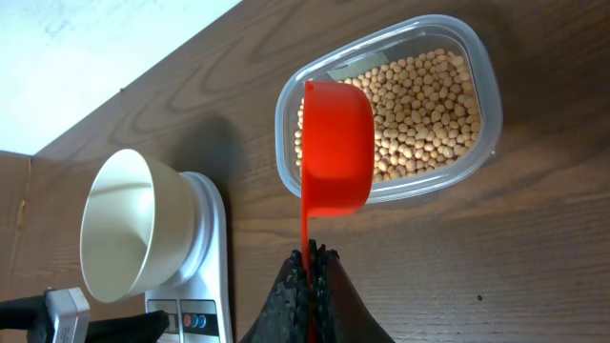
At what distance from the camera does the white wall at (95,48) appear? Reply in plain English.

Measured from the camera, the white wall at (95,48) is 50.6 centimetres away.

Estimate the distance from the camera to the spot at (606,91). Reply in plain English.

Seen from the camera, the spot at (606,91) lies at a depth of 20.1 centimetres.

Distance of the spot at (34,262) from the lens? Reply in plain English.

The spot at (34,262) lies at roughly 75.4 centimetres from the camera.

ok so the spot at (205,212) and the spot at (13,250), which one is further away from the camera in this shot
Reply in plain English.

Out of the spot at (205,212) and the spot at (13,250), the one further from the camera is the spot at (13,250).

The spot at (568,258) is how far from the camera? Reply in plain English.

The depth of the spot at (568,258) is 19.7 centimetres.

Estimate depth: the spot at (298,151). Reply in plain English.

In camera coordinates, the spot at (298,151) has a depth of 26.2 centimetres.

